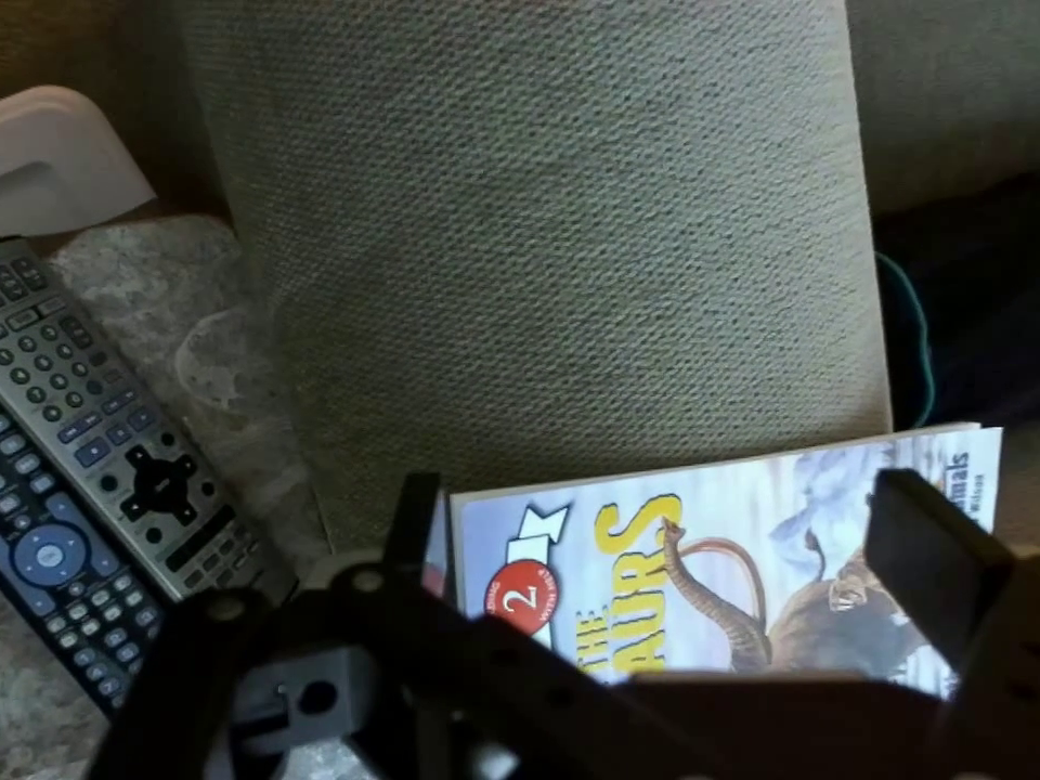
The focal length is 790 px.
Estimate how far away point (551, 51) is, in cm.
23.6
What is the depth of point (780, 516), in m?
0.290
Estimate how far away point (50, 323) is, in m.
0.308
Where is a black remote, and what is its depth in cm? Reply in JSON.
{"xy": [10, 509], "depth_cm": 30.2}
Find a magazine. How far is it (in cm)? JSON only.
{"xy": [735, 553], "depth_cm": 28.5}
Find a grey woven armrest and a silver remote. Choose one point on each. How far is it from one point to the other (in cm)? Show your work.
Grey woven armrest: pixel (550, 238), depth ≈ 24.9 cm
Silver remote: pixel (96, 402), depth ≈ 31.2 cm
Gap across the image ≈ 18.3 cm
Depth gap = 31.2 − 24.9 = 6.3 cm
Straight-line distance = √(gap across the image² + depth gap²) = √(18.3² + 6.3²) = 19.4 cm
